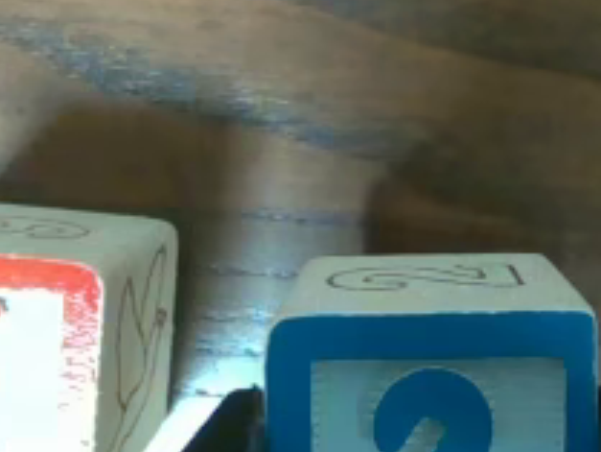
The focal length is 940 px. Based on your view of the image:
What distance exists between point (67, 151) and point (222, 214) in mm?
23

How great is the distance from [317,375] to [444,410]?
0.011 meters

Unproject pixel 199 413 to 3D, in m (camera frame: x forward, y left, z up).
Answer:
(0.135, 0.013, -0.025)

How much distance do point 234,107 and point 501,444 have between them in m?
0.063

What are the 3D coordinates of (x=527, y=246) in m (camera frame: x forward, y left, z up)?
(0.125, -0.031, -0.003)

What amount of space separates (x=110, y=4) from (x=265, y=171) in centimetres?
3.1

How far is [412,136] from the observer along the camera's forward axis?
4.91 inches

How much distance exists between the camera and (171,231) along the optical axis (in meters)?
0.129

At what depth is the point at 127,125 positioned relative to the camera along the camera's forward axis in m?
0.130

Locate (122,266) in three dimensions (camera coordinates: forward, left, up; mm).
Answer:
(108, 19, -4)

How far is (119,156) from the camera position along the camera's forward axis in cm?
13.1

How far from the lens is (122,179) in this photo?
0.131 meters

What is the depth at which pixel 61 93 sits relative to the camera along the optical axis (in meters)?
0.131

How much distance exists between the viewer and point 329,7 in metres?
0.124

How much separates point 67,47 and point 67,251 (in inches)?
1.40

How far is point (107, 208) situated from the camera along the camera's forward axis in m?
0.132

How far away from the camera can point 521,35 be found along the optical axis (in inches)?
4.75

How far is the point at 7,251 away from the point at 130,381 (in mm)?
22
